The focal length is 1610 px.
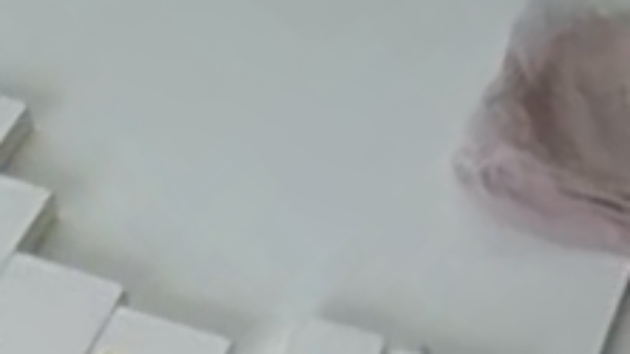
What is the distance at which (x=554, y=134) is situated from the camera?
0.794 meters

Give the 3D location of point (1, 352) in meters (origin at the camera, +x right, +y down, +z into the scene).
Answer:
(-0.138, 0.077, 0.705)

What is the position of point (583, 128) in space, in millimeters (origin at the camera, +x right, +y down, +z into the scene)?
(133, -24, 804)

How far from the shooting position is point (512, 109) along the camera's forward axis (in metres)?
0.792

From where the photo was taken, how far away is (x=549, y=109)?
31.79 inches

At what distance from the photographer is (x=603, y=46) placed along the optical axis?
0.832 meters

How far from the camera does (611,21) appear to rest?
83.8 cm

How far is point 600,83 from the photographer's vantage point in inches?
32.30

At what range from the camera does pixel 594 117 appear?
2.660ft

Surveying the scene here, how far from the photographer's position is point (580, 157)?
78.3 cm

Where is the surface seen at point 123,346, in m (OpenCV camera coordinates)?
(-0.084, 0.075, 0.706)

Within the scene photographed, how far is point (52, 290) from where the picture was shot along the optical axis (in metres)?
0.725
